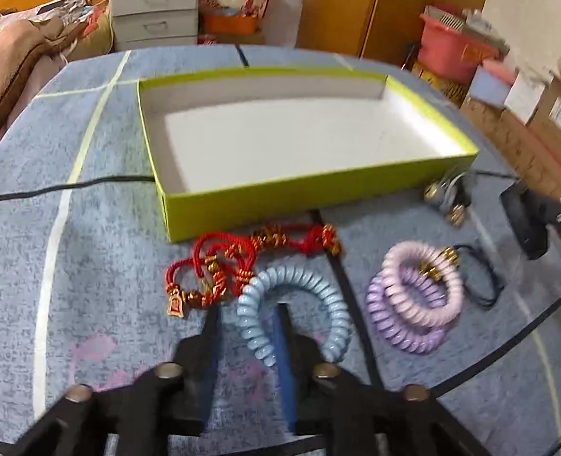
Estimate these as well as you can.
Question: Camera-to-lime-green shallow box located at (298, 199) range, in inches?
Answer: 6.5 inches

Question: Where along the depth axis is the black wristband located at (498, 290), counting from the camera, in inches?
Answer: 6.8 inches

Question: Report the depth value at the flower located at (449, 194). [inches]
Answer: 7.8 inches

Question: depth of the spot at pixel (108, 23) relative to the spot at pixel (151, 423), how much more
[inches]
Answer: 32.8 inches

